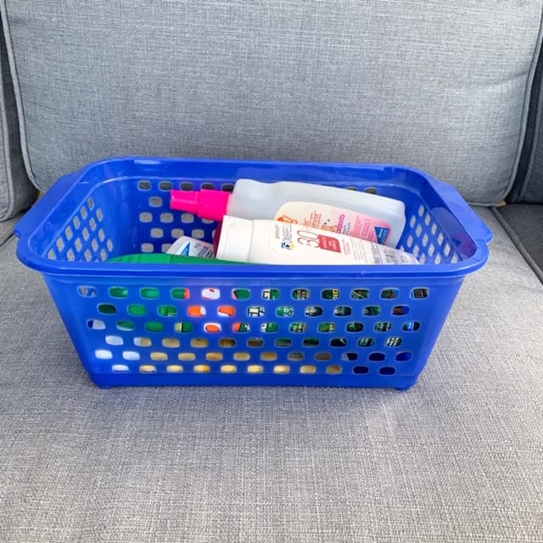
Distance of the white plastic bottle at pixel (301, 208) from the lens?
approx. 0.628 m
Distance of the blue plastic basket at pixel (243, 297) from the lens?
approx. 0.516 m
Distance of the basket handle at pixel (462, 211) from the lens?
approx. 0.557 m
